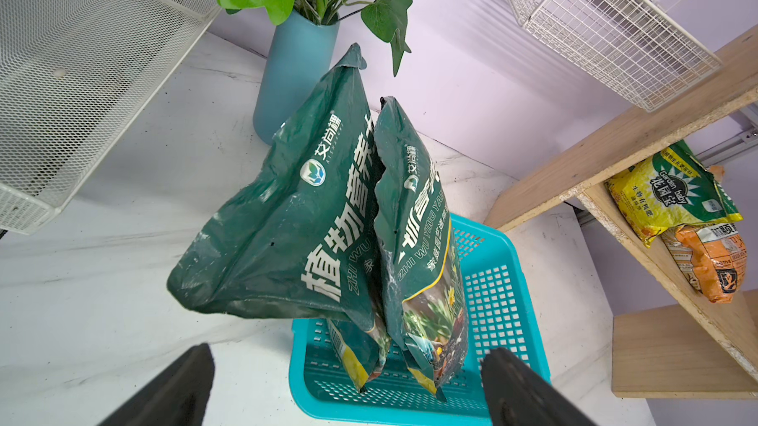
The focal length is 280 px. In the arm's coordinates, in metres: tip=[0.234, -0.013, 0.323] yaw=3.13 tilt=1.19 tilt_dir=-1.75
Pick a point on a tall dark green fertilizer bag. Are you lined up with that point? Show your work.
Tall dark green fertilizer bag: pixel (281, 257)
Where the gripper would land if lowered vertically: (252, 422)
Offset right in the image ~ -0.025 m (measured parallel to the ground, though from here the point appears right of the landing spot)
Offset up in the image ~ 0.061 m
Image right, in the arm's axes = (cos(yaw), sin(yaw)) = (cos(3.13), sin(3.13)) = (-1.000, 0.012)
Image up, in the arm's axes = (-sin(yaw), cos(yaw)) = (-0.012, -1.000)
Move = offset right * image right + offset up * image up = -0.025 * (-1.000, 0.012) + 0.061 * (-0.012, -1.000) = (0.024, -0.061) m
Target = tip + move = (0.234, -0.013) + (0.024, -0.061) = (0.258, -0.074) m
Distance to move = sqrt(0.024**2 + (-0.061)**2) = 0.066 m
Lined up (within 0.02 m)? 0.066 >= 0.02, so no
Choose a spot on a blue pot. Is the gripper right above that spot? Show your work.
Blue pot: pixel (301, 50)
Where the gripper would land if lowered vertically: (252, 422)
Offset right in the image ~ -0.041 m (measured parallel to the ground, though from here the point appears right of the landing spot)
Offset up in the image ~ 0.341 m
Image right, in the arm's axes = (cos(yaw), sin(yaw)) = (cos(3.13), sin(3.13)) = (-1.000, 0.012)
Image up, in the arm's axes = (-sin(yaw), cos(yaw)) = (-0.012, -1.000)
Move = offset right * image right + offset up * image up = -0.041 * (-1.000, 0.012) + 0.341 * (-0.012, -1.000) = (0.037, -0.341) m
Target = tip + move = (0.234, -0.013) + (0.037, -0.341) = (0.271, -0.354) m
Distance to move = sqrt(0.037**2 + (-0.341)**2) = 0.343 m
Lined up (within 0.02 m)? 0.343 >= 0.02, so no
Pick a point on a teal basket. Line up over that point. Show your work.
Teal basket: pixel (393, 401)
Where the gripper would land if lowered vertically: (252, 422)
Offset right in the image ~ 0.135 m
Offset up in the image ~ 0.017 m
Image right, in the arm's axes = (cos(yaw), sin(yaw)) = (cos(3.13), sin(3.13)) = (-1.000, 0.012)
Image up, in the arm's axes = (-sin(yaw), cos(yaw)) = (-0.012, -1.000)
Move = offset right * image right + offset up * image up = 0.135 * (-1.000, 0.012) + 0.017 * (-0.012, -1.000) = (-0.135, -0.015) m
Target = tip + move = (0.234, -0.013) + (-0.135, -0.015) = (0.099, -0.028) m
Distance to move = sqrt((-0.135)**2 + (-0.015)**2) = 0.136 m
Lined up already (within 0.02 m)? 0.136 >= 0.02, so no
